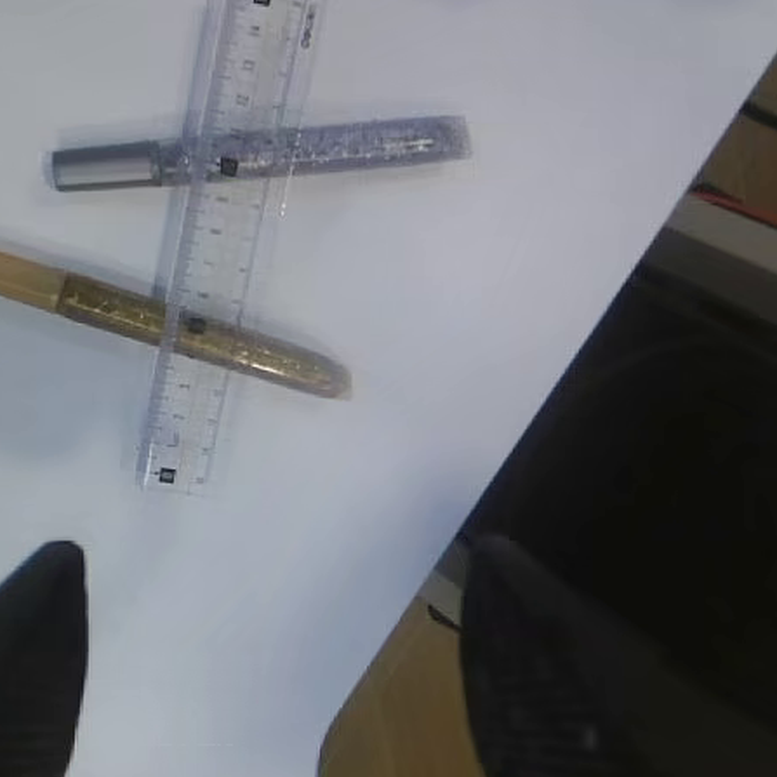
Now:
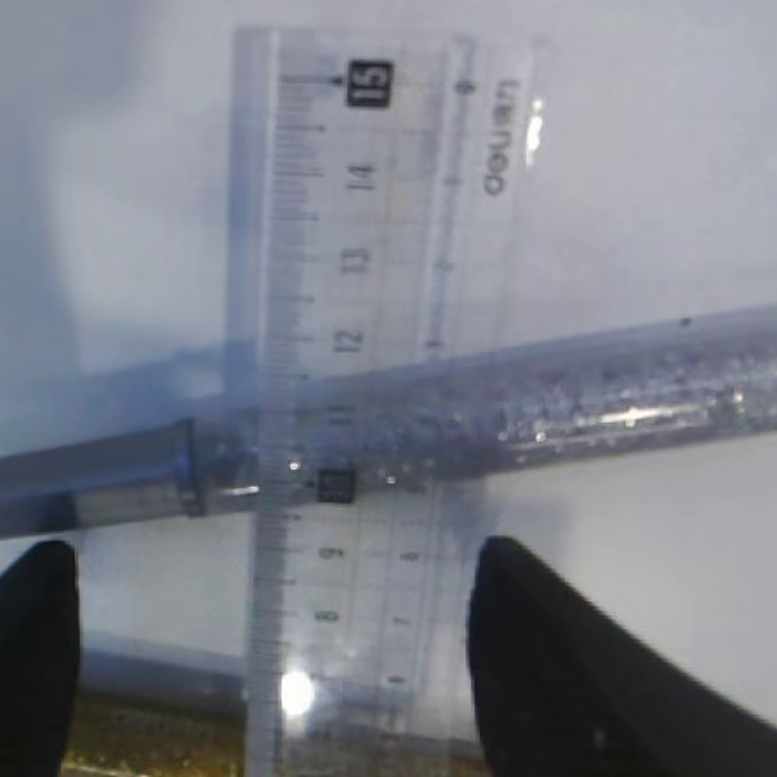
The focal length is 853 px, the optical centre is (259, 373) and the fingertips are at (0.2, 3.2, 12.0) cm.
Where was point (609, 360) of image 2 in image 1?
[340, 126]
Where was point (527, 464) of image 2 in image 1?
[303, 166]
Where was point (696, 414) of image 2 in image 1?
[369, 153]
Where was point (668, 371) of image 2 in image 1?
[361, 131]
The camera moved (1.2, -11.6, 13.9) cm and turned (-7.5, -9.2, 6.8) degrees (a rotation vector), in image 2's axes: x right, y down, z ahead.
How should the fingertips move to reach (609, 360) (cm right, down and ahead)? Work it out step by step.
Same point in image 1: (340, 126)
Lens distortion: small
Without the rotation = (340, 126) rotated by (7.5, 9.2, -6.8) degrees = (450, -26)
Shift in y = -26 - 360 = -386 px
Pixels from centre = -26 - 373 = -399 px
Depth = (focal length · move down - pixels from centre · move ahead) / shift = (853 · (-11.6) - (-399) · 13.9) / (-386) = (-9894.8 - (-5546.1)) / (-386) = -4348.7 / (-386) = 11.3 cm
Right of the camera = (x - centre x) · depth / focal length = (609 - 259) · 11.3 / 853 = 4.6 cm
Down from the camera = (y - centre y) · depth / focal length = (360 - 373) · 11.3 / 853 = -0.2 cm
Offset = (right, down, depth) - fingertips = (4.6, -0.2, 11.3) - (0.2, 3.2, 12.0) = (4.4, -3.4, -0.7) cm
Would closing now pinch that exact spot? no
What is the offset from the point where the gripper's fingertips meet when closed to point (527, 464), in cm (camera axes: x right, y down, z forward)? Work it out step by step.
Same point in image 1: (303, 166)
Lens distortion: small
Without the rotation = (303, 166) rotated by (7.5, 9.2, -6.8) degrees = (414, 25)
Shift in y = 25 - 464 = -439 px
Pixels from centre = 25 - 373 = -348 px
Depth = (focal length · move down - pixels from centre · move ahead) / shift = (853 · (-11.6) - (-348) · 13.9) / (-439) = (-9894.8 - (-4837.2)) / (-439) = -5057.6 / (-439) = 11.5 cm
Right of the camera = (x - centre x) · depth / focal length = (527 - 259) · 11.5 / 853 = 3.6 cm
Down from the camera = (y - centre y) · depth / focal length = (464 - 373) · 11.5 / 853 = 1.2 cm
Offset = (right, down, depth) - fingertips = (3.6, 1.2, 11.5) - (0.2, 3.2, 12.0) = (3.4, -2.0, -0.5) cm
Would closing now pinch that exact spot? no
